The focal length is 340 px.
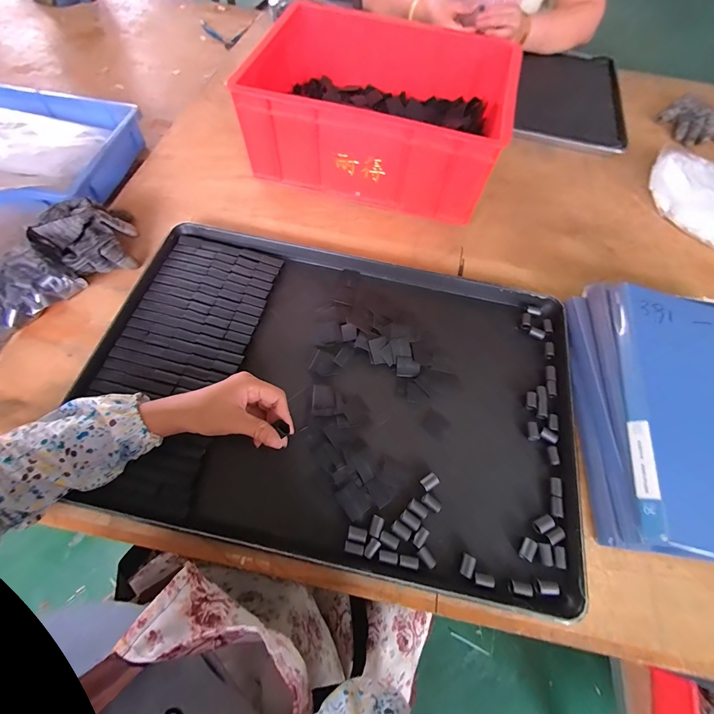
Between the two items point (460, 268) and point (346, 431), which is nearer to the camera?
point (346, 431)

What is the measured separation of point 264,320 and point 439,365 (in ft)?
0.811

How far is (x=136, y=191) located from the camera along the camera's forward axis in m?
0.571

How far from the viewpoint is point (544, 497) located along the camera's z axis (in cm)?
38.7

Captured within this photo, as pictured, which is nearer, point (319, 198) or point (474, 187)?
point (474, 187)

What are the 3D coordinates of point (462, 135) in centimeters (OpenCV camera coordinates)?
(14.0, -29.5, 45.0)

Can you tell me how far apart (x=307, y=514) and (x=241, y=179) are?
552 mm

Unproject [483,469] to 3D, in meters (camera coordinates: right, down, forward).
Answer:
(0.148, 0.132, 0.393)

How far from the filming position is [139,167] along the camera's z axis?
599 millimetres

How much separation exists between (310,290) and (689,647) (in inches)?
22.94

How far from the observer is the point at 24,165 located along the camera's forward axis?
1.589ft

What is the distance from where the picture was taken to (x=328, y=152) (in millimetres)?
523

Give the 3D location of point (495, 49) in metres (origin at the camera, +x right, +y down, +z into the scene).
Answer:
(0.237, -0.526, 0.577)

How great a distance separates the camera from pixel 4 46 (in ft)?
2.535

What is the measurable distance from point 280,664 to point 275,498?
0.534 ft

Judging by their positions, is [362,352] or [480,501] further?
[362,352]

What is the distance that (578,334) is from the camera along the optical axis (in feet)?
1.521

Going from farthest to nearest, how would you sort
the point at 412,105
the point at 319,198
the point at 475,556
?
the point at 412,105
the point at 319,198
the point at 475,556

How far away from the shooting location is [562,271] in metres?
0.551

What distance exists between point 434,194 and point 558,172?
312 mm

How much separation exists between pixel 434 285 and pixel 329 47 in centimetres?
50.6

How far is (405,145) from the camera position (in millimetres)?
481

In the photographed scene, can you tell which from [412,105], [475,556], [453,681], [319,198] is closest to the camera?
[475,556]
